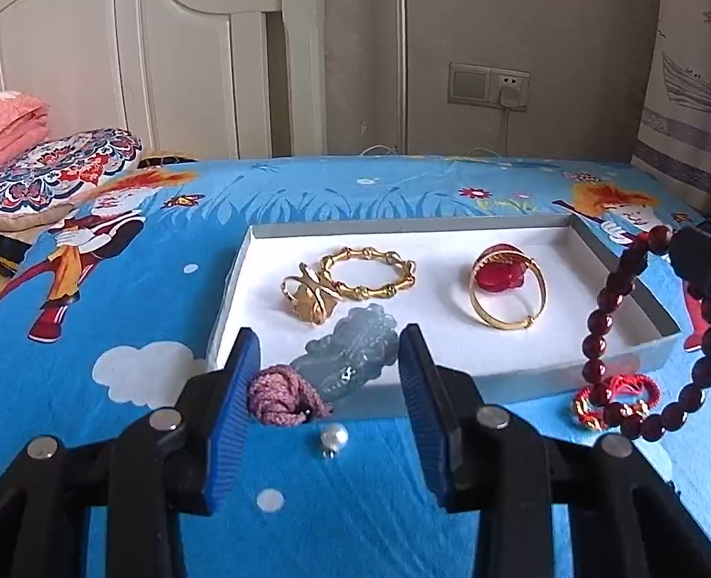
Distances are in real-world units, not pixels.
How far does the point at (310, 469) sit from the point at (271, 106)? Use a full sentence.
The straight-line distance between the point at (271, 106) and the point at (310, 469) is 82.2cm.
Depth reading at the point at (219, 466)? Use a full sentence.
The distance from the camera to the point at (219, 466) is 7.3cm.
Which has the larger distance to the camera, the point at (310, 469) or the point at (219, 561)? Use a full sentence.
Between the point at (219, 561) and the point at (310, 469), the one that lies farther from the camera is the point at (310, 469).
